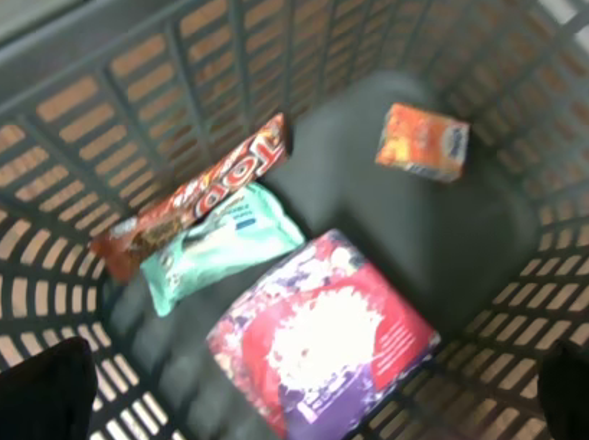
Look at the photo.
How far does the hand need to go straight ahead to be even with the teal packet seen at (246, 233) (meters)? Approximately 0.242 m.
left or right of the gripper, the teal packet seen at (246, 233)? Left.
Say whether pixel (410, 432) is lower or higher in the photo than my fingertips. Lower.
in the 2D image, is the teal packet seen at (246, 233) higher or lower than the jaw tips Higher.
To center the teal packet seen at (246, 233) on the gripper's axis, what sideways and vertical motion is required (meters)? Left by 0.054 m, down by 0.109 m.
